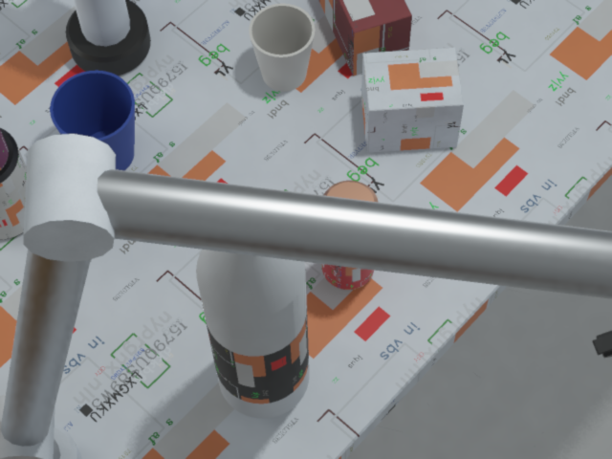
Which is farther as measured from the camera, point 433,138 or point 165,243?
point 433,138

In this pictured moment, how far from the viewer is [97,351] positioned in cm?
126.7

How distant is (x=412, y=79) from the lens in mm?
1312

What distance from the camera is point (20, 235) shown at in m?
1.328

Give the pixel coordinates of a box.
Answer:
(411, 99)

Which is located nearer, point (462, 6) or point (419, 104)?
point (419, 104)

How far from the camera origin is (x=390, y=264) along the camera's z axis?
2.514 ft

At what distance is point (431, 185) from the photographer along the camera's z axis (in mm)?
1348

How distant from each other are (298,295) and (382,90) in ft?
1.105

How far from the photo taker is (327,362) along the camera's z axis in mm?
1257

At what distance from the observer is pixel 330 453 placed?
3.986ft

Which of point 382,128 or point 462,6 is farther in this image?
point 462,6

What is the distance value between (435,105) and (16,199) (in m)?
0.425

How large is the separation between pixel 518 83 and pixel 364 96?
0.597ft

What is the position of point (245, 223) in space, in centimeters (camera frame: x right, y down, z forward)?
(-3.5, -0.4, 75.4)

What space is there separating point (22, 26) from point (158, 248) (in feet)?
1.070

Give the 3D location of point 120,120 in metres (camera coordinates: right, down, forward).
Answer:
(-0.194, -0.115, 1.359)

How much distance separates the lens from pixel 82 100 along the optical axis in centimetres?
133.6
